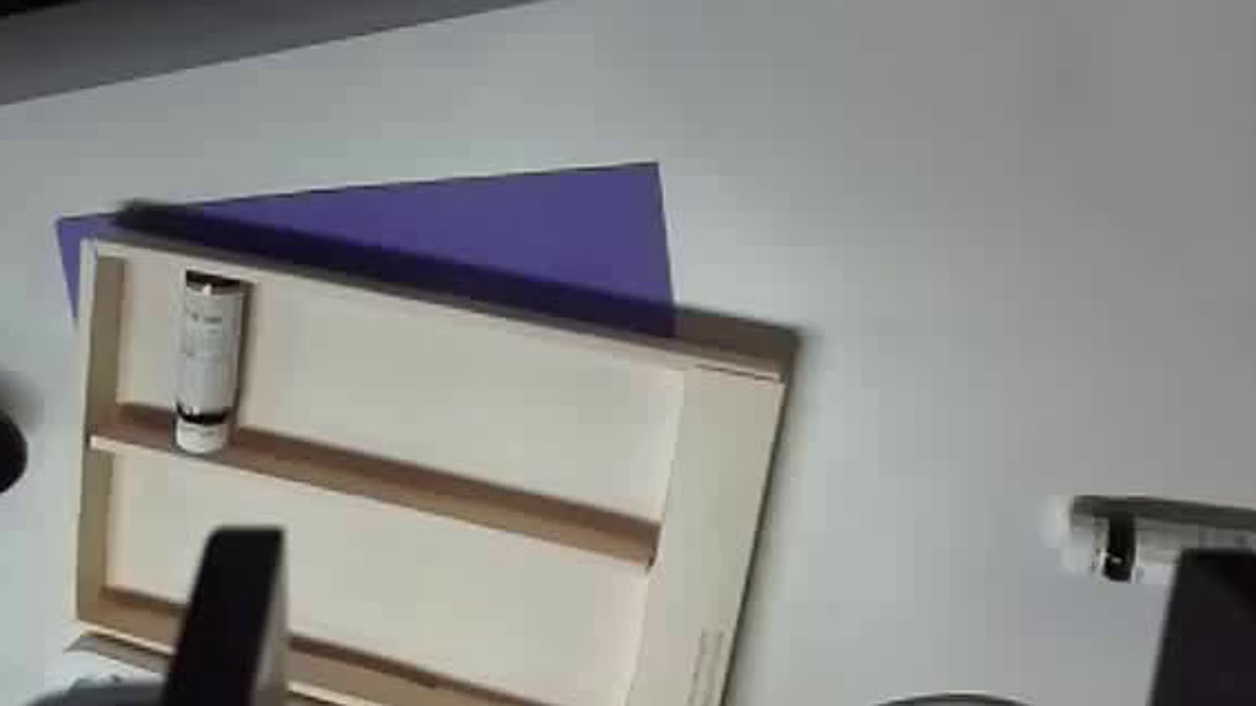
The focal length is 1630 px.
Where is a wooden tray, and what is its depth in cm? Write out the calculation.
Position in the image: (500, 465)
Opposite edges: (84, 457), (745, 581)
Span in pixels = √((745 - 84)² + (581 - 457)²) = 673 px
True span ≈ 28.5 cm
Distance = focal length × true span / span in pixels = 1630 × 28.5 / 673 = 69.0 cm
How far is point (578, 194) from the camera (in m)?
0.62
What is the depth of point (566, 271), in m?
0.64
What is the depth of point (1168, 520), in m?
0.60
